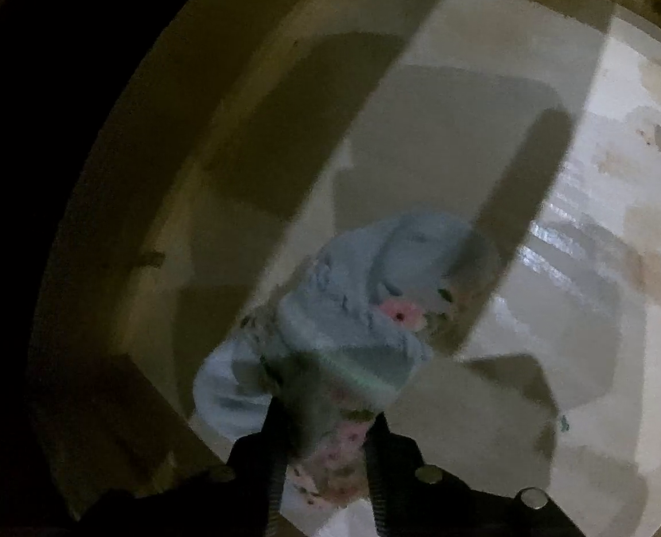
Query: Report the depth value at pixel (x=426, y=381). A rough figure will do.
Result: 16 cm
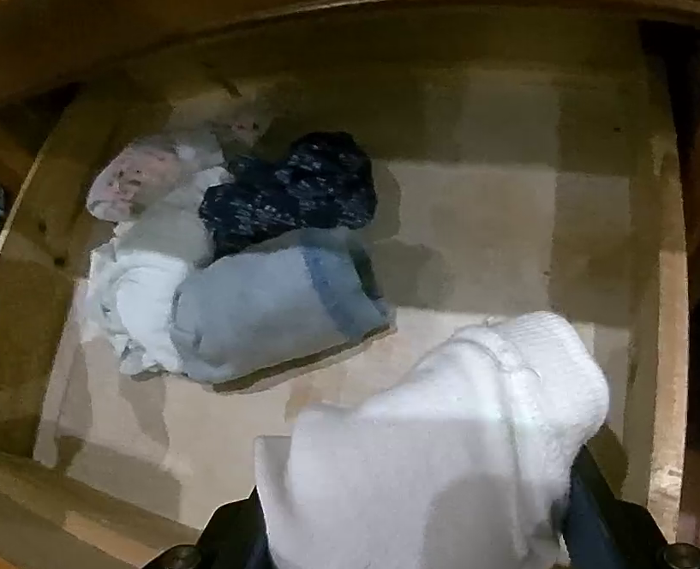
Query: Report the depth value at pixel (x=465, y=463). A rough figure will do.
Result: 9 cm
